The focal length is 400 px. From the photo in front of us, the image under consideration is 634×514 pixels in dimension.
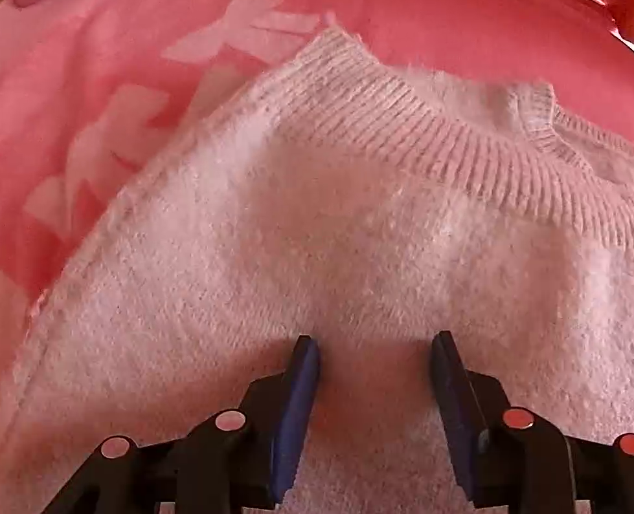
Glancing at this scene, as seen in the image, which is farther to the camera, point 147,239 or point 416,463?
point 147,239

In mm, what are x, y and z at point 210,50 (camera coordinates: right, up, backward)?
(-75, 135, -234)

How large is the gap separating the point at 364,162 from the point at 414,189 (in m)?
0.02

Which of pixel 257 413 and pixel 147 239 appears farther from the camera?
pixel 147 239

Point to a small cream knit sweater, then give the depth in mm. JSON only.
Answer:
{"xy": [374, 236], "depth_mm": 142}

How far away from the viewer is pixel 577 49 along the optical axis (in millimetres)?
299

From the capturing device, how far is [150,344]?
4.79 inches

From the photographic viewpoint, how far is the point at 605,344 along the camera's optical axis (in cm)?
11.7

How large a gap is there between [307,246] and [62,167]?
14.4cm

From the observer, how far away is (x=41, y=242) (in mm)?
154

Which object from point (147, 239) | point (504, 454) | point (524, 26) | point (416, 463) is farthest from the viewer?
point (524, 26)

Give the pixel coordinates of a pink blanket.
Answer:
(18, 133)

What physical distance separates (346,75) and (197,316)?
0.15 meters

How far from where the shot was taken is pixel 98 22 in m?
0.25

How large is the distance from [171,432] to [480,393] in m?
0.09

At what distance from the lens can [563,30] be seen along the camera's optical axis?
1.042ft

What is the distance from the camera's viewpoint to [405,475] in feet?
0.33

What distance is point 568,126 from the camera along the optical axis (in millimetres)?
212

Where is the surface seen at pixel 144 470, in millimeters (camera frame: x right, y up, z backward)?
(-38, -45, -70)
